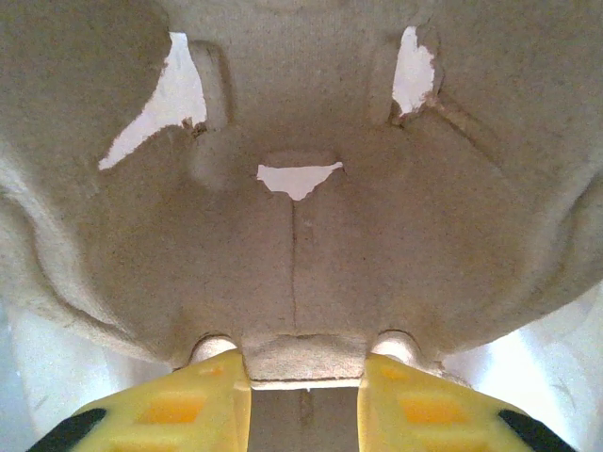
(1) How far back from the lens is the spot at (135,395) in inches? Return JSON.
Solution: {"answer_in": 2.7}
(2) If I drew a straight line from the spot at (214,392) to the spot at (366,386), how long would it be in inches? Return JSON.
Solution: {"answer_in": 1.2}
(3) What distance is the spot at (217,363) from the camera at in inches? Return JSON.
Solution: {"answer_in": 3.3}
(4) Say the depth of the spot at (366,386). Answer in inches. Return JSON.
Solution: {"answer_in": 3.1}
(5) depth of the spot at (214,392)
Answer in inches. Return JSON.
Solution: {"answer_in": 2.8}
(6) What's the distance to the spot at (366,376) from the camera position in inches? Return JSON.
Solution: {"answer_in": 3.1}
